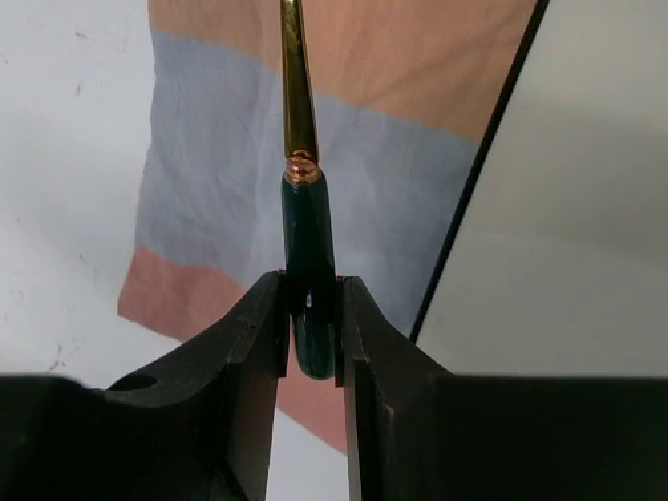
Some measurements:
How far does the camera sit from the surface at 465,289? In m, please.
0.183 m

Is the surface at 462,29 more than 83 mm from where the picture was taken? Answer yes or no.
yes

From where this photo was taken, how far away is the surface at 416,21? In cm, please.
14.8 cm

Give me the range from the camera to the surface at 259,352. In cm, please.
11.1 cm

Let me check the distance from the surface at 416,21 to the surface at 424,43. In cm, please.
0.7 cm

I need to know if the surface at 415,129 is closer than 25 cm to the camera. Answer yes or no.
yes

